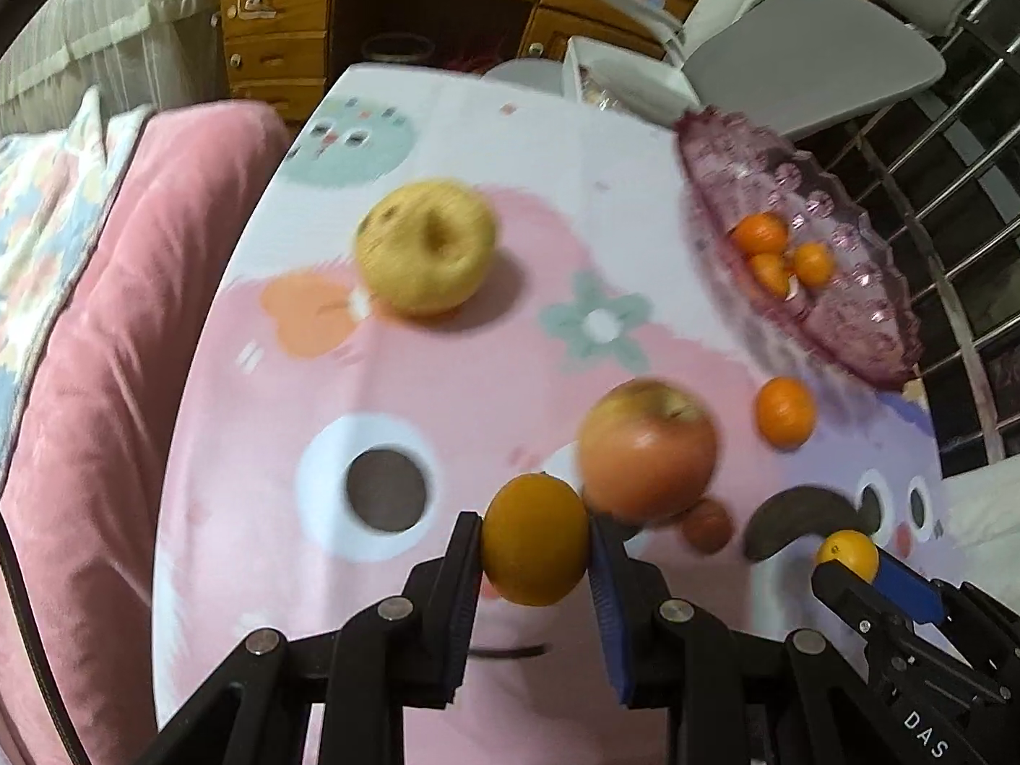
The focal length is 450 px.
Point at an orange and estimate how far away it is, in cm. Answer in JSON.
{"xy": [535, 550], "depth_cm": 10.1}
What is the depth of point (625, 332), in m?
0.259
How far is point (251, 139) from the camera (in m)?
0.410
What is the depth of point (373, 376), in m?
0.209
